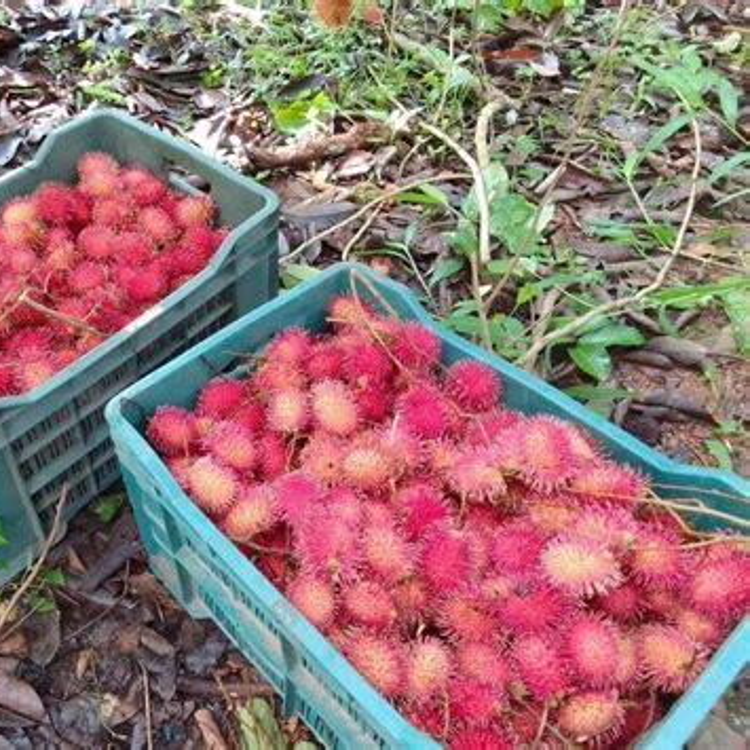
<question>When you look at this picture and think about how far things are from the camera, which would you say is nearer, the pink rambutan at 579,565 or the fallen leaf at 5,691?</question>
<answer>The pink rambutan is the nearer one.</answer>
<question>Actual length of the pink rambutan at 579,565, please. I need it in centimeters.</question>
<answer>Maybe 6.4cm.</answer>
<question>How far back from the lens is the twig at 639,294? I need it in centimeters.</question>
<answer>Roughly 128.9cm from the viewpoint.</answer>
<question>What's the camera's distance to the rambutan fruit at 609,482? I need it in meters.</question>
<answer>1.098m.</answer>
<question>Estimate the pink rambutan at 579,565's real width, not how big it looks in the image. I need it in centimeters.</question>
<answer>I'd say 4.5cm.</answer>
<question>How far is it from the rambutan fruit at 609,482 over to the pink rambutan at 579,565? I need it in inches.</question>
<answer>About 3.6in, straight-line.</answer>
